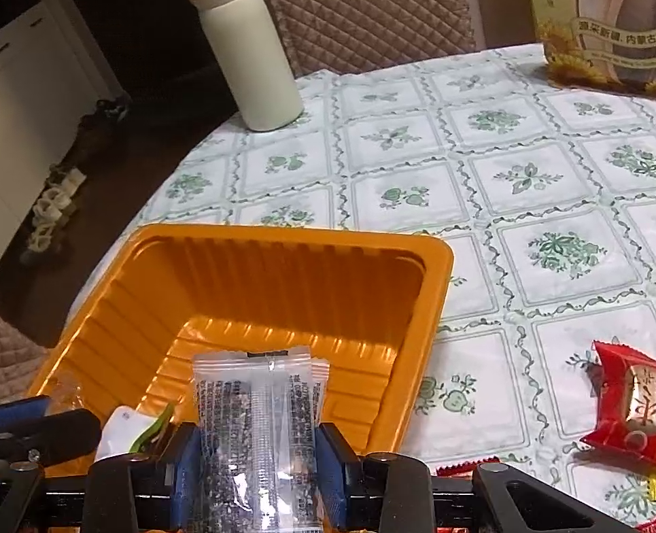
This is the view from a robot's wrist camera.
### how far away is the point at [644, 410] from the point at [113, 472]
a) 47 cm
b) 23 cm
b)

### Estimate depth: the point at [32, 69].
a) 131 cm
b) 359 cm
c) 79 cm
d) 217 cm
d)

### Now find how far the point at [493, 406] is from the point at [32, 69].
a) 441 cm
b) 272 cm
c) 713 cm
b)

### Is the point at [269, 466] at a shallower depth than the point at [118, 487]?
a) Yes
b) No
b)

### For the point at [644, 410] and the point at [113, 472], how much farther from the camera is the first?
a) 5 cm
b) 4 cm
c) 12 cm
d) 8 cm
c)

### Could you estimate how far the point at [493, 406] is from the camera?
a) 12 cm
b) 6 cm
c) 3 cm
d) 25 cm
d)

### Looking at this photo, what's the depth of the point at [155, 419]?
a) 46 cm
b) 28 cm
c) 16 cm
b)

